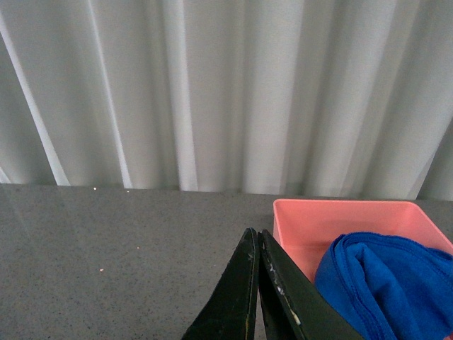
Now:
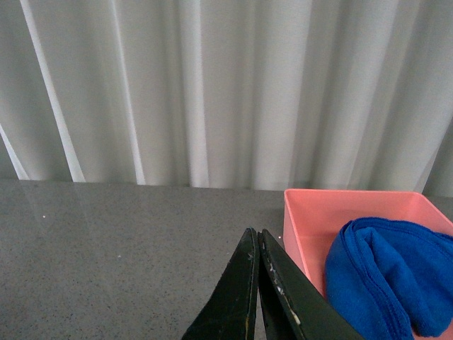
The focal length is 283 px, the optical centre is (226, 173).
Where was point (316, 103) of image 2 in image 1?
[309, 105]
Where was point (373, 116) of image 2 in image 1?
[368, 119]
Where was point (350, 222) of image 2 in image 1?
[341, 236]
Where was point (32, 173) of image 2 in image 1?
[14, 176]
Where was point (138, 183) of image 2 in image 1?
[124, 186]
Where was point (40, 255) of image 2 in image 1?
[19, 269]
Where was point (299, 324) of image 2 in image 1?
on the gripper
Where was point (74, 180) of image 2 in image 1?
[58, 184]
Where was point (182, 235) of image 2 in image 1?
[168, 245]
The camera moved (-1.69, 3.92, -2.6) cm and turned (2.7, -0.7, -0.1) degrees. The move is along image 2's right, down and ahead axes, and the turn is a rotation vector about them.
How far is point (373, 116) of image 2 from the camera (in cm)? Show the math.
In image 1: (368, 119)
Lens distortion: small
Without the rotation = (368, 119) rotated by (-2.7, 0.7, 0.1) degrees = (371, 133)
Parallax in y = 133 - 116 = 17 px
Pixels from centre = 133 - 173 = -40 px
Depth = (focal length * move down - pixels from centre * move ahead) / parallax = (283 * 3.92 - (-40) * (-2.6)) / 17 = (1109.36 - 104) / 17 = 1005.36 / 17 = 59.1 cm
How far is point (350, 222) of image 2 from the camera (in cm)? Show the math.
In image 1: (341, 236)
Lens distortion: small
Without the rotation = (341, 236) rotated by (-2.7, 0.7, 0.1) degrees = (346, 251)
Parallax in y = 251 - 222 = 29 px
Pixels from centre = 251 - 173 = 78 px
Depth = (focal length * move down - pixels from centre * move ahead) / parallax = (283 * 3.92 - 78 * (-2.6)) / 29 = (1109.36 - (-202.8)) / 29 = 1312.16 / 29 = 45.2 cm
